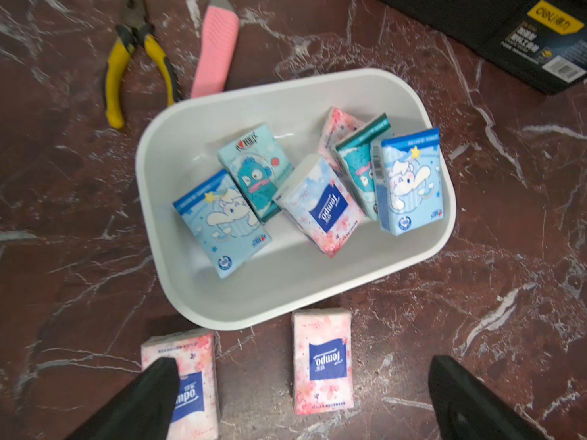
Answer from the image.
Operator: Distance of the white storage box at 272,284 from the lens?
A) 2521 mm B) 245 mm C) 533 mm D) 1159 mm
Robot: B
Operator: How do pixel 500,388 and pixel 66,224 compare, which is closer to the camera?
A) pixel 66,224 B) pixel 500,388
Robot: A
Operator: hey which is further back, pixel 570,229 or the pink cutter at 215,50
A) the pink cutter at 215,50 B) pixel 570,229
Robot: B
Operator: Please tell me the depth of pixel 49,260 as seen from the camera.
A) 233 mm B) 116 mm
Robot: A
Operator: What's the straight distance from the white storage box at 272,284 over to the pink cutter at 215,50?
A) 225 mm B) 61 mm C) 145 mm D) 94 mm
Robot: A
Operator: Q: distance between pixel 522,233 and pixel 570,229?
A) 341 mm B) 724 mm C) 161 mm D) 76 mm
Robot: D
